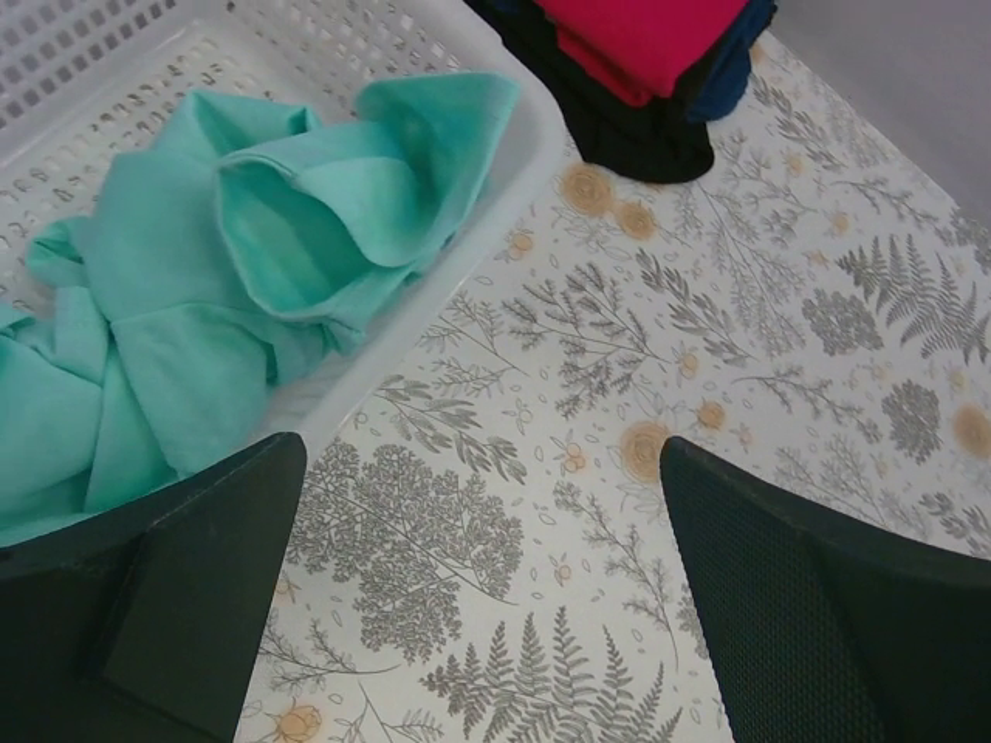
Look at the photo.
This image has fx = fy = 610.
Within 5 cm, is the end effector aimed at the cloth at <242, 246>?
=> No.
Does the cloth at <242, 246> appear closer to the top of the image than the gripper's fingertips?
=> Yes.
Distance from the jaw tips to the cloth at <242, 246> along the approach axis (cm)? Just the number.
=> 10.9
